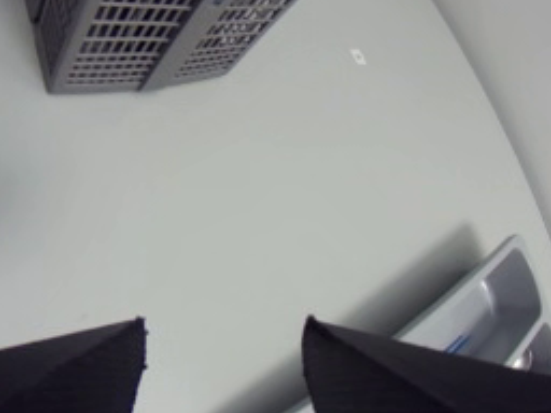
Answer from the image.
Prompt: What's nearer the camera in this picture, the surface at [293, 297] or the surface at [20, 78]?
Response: The surface at [20, 78] is nearer.

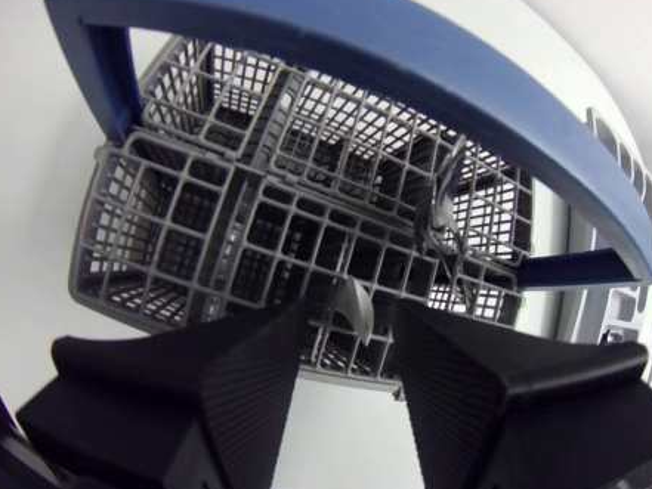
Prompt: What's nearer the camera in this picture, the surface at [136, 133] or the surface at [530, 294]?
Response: The surface at [136, 133] is nearer.

